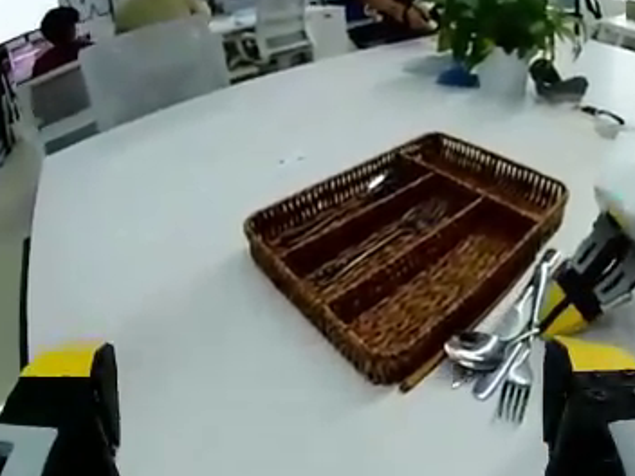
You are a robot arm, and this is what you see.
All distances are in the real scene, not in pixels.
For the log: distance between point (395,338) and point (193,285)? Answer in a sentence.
In the real scene, point (395,338) and point (193,285) are separated by 241 mm, point to point.

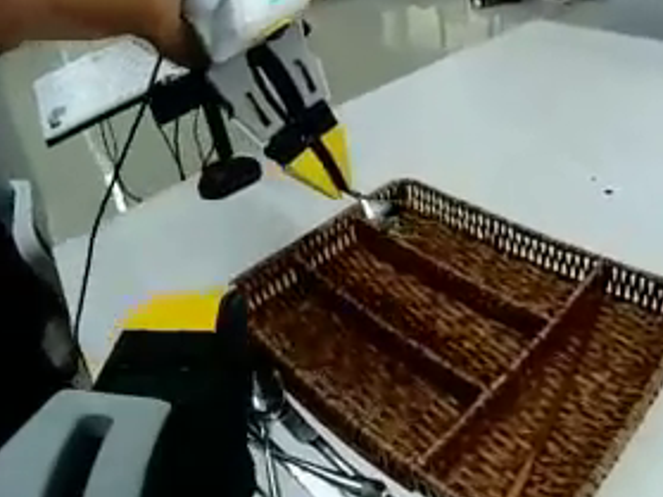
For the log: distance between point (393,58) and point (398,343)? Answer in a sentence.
In the real scene, point (393,58) and point (398,343) are separated by 3067 mm, point to point.

